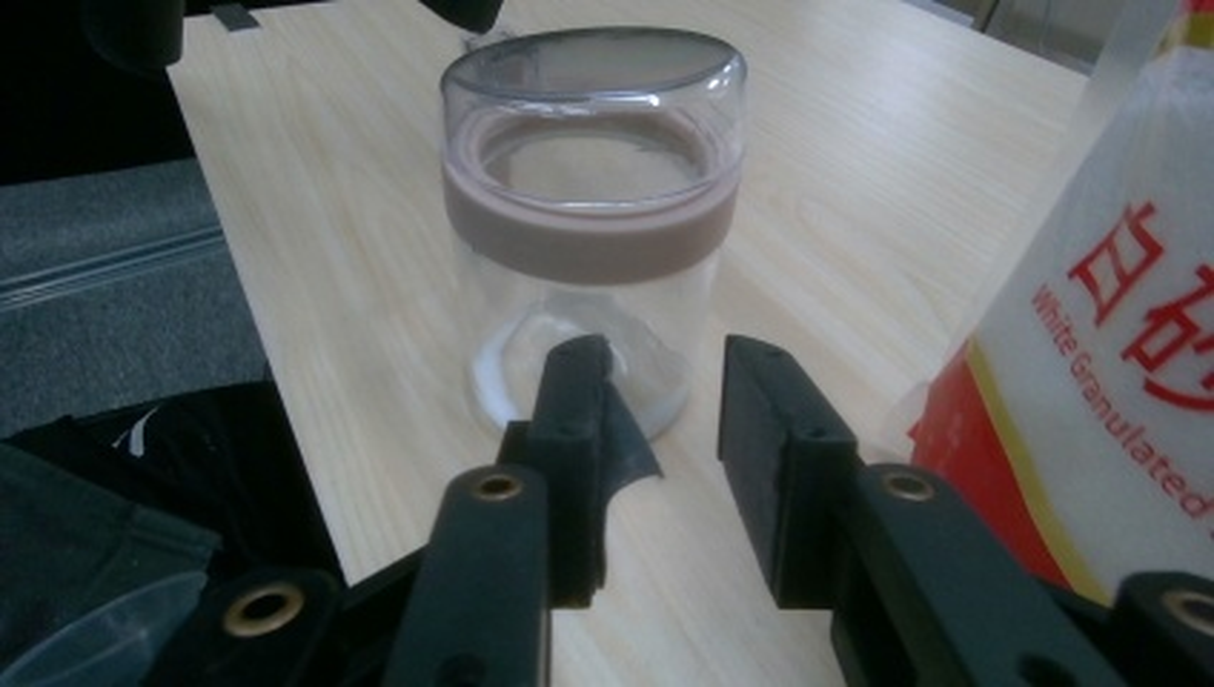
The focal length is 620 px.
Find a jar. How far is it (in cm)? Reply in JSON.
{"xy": [591, 216], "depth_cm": 13.9}
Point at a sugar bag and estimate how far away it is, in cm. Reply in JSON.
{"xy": [1118, 344], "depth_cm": 11.5}
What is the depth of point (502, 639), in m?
0.051
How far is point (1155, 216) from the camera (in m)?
0.114
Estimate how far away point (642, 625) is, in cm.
16.9
